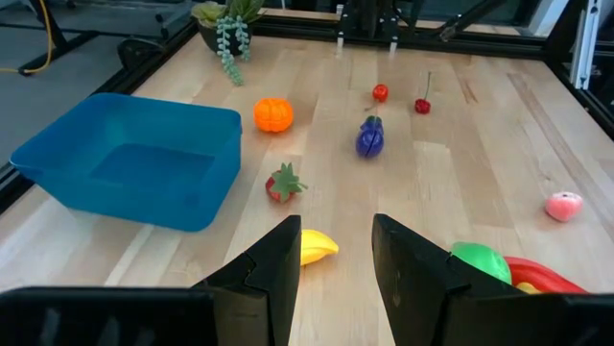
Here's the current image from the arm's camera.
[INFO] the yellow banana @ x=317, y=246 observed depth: 10.4 inches
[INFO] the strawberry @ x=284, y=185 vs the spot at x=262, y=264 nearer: The spot at x=262, y=264
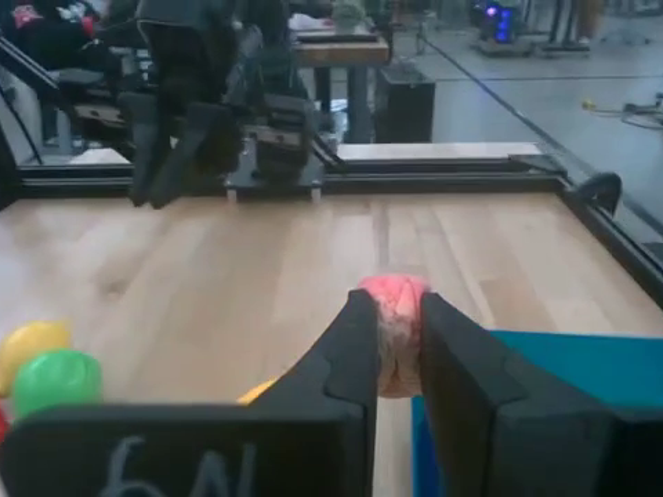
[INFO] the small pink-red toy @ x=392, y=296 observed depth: 4.2 inches
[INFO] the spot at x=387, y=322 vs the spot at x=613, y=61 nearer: The spot at x=387, y=322
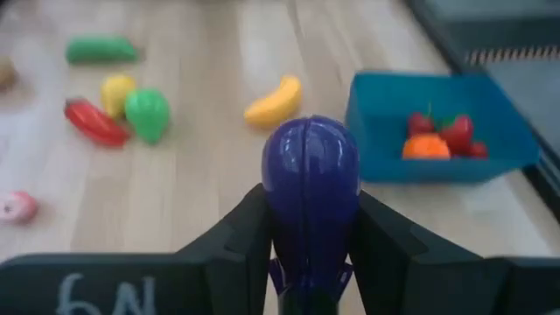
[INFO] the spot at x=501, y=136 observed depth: 13.3 inches
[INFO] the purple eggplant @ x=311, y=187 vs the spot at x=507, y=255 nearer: The purple eggplant @ x=311, y=187
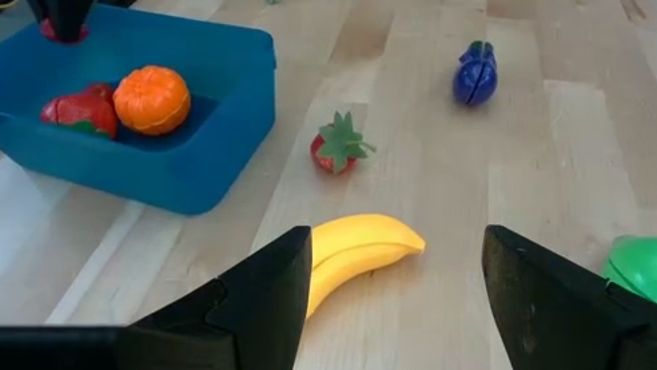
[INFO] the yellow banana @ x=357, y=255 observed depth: 8.8 inches
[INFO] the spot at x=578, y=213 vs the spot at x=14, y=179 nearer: The spot at x=578, y=213
